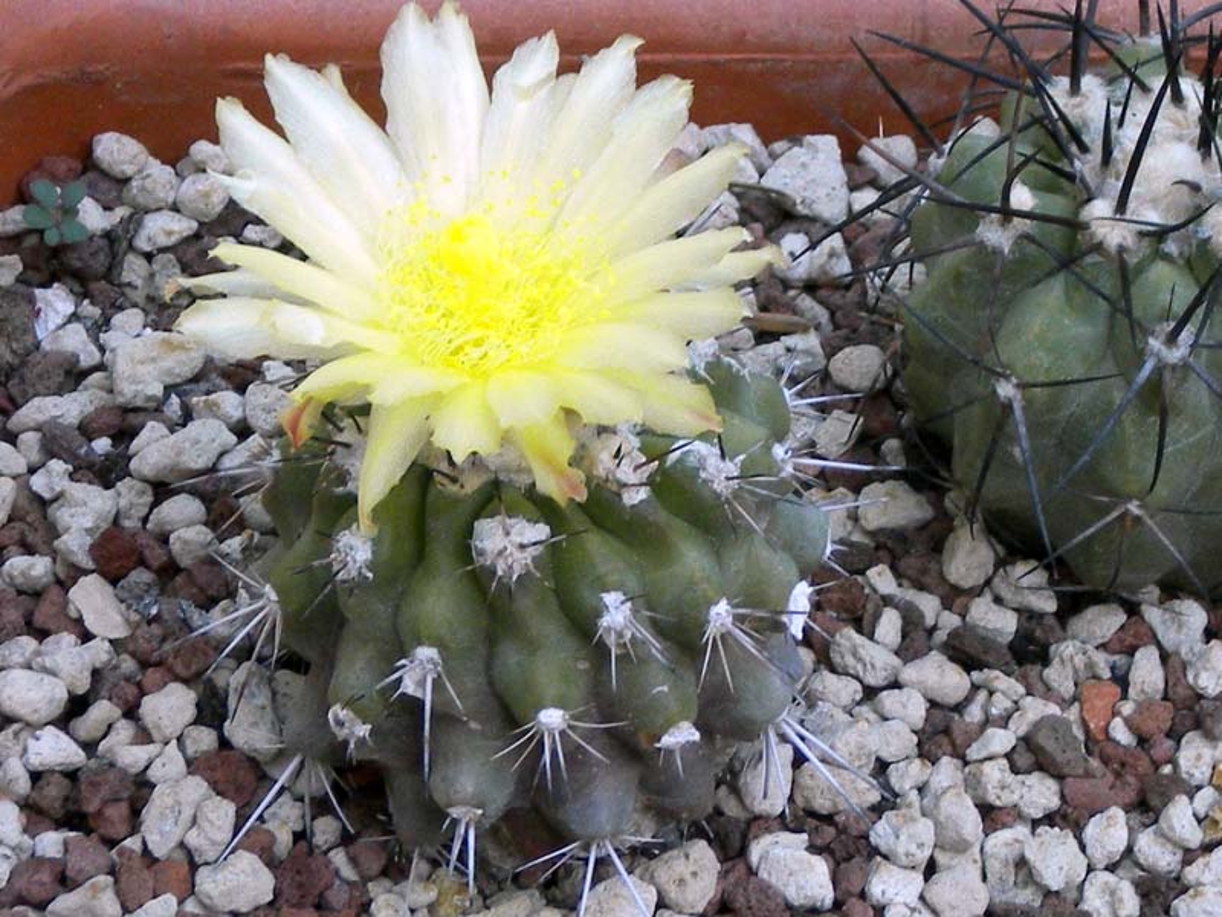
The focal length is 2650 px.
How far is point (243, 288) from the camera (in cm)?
25.2
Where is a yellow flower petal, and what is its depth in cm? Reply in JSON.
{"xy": [289, 194], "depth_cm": 25.4}
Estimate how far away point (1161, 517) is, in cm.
29.2
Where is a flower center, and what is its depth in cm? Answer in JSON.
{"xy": [486, 291], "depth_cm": 25.5}
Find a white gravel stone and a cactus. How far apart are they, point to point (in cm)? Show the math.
White gravel stone: pixel (184, 453), depth ≈ 32.1 cm
Cactus: pixel (549, 625), depth ≈ 25.8 cm
Offset across the image ≈ 4.9 cm
Depth offset = 32.1 - 25.8 = 6.3 cm
Total distance = √(offset across the image² + depth offset²) = √(4.9² + 6.3²) = 8.0 cm
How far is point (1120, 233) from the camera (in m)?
0.28
